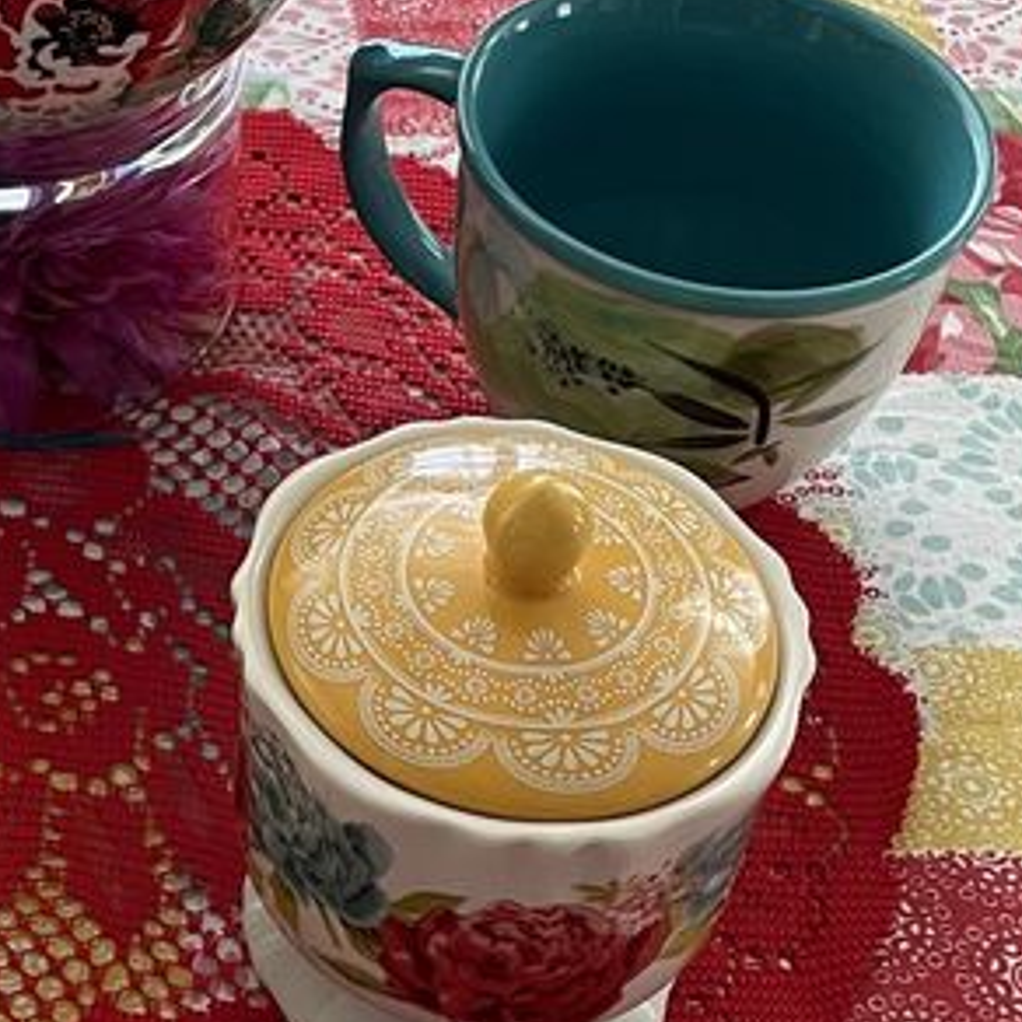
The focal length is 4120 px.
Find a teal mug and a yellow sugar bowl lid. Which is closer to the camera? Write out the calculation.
Teal mug: pixel (687, 208), depth: about 91.6 cm
Yellow sugar bowl lid: pixel (523, 621), depth: about 75.1 cm
Compare the depths: 75.1 < 91.6
Closer: yellow sugar bowl lid
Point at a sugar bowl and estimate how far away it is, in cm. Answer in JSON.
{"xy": [502, 754], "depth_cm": 74.0}
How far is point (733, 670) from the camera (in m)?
0.753
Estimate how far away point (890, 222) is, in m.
0.890
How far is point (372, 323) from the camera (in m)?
0.972
